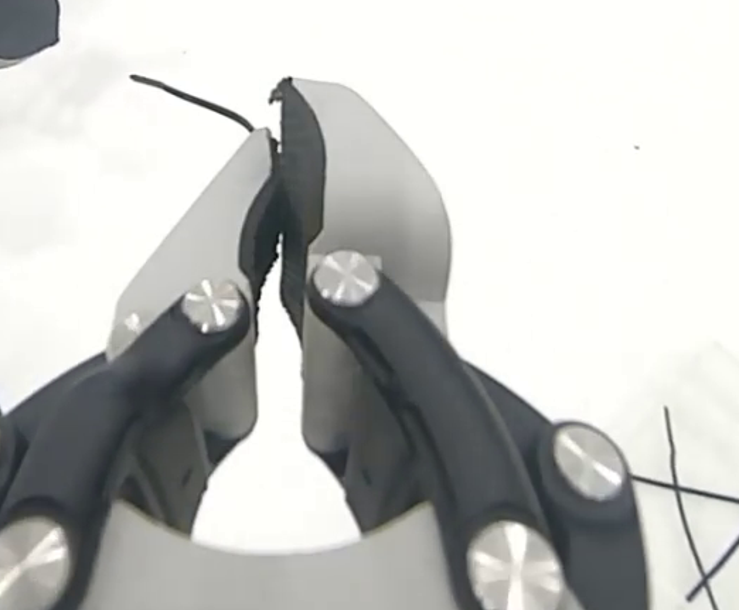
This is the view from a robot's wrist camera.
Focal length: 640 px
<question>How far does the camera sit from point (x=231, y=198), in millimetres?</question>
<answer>~100 mm</answer>
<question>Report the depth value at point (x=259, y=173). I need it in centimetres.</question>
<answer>~10.4 cm</answer>
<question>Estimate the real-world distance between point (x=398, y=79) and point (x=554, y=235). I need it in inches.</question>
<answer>~5.0 in</answer>
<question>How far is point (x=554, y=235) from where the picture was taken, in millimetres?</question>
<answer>~355 mm</answer>
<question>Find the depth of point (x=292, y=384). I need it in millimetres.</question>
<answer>~346 mm</answer>
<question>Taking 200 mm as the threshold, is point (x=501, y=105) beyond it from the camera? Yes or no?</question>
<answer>Yes</answer>
